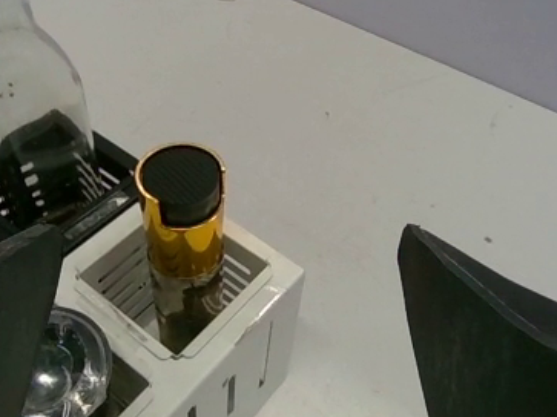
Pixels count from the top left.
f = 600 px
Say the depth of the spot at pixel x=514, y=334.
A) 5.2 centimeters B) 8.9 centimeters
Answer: B)
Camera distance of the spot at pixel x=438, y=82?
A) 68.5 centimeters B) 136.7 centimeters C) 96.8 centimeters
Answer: A)
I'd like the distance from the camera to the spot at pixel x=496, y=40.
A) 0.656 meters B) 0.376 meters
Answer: A)
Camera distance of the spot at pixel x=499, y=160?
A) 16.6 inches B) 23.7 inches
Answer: B)
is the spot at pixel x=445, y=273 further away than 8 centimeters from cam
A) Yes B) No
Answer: A)
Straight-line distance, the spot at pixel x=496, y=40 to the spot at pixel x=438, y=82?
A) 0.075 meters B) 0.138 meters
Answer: A)
